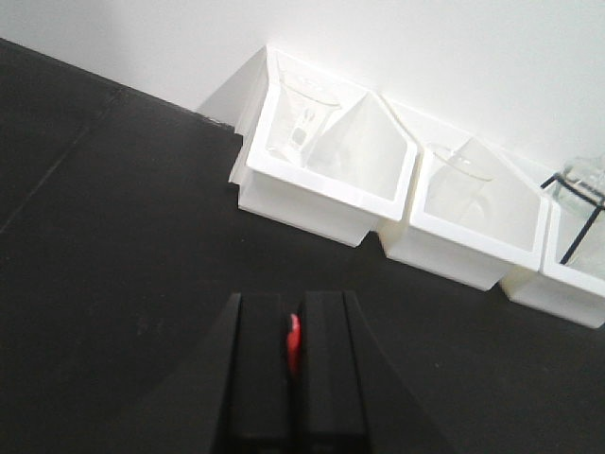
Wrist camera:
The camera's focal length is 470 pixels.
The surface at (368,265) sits 45 centimeters from the camera.
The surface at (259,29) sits 56 centimeters from the camera.
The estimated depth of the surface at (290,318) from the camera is 10 centimeters.
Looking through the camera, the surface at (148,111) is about 54 centimeters away.
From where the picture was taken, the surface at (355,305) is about 11 centimeters away.
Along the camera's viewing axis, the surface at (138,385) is 25 centimeters out.
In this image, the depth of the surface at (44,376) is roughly 23 centimeters.
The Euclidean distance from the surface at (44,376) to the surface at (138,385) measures 5 centimeters.
